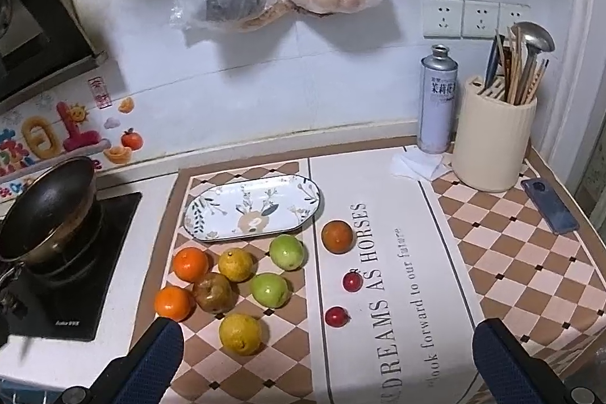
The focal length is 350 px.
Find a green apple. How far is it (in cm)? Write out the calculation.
Pixel: (287, 250)
Opposite edges: (274, 239), (300, 265)
Apparent size = sqrt((300 - 274)^2 + (265 - 239)^2) = 37 px
Physical size: about 6.1 cm
Distance from the camera = focal length * physical size / apparent size = 350 * 6.1 / 37 = 57.7 cm
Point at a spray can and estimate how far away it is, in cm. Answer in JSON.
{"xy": [438, 69], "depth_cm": 62.6}
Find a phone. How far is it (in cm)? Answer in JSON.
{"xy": [542, 194], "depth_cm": 63.6}
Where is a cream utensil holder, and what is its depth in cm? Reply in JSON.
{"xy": [494, 130], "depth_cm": 57.0}
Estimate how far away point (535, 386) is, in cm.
7.0
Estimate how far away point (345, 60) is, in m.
0.683
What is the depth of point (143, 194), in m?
0.781
